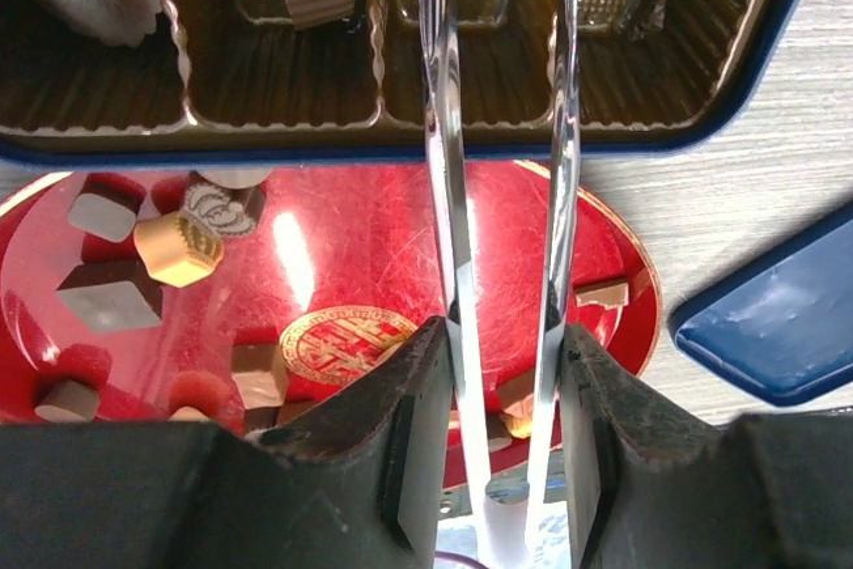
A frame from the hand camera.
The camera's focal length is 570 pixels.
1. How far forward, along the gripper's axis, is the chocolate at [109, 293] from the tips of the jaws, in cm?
4 cm
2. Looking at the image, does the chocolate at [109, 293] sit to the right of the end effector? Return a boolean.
False
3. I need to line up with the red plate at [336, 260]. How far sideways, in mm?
71 mm to the left
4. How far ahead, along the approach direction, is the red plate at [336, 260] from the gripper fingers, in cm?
7 cm
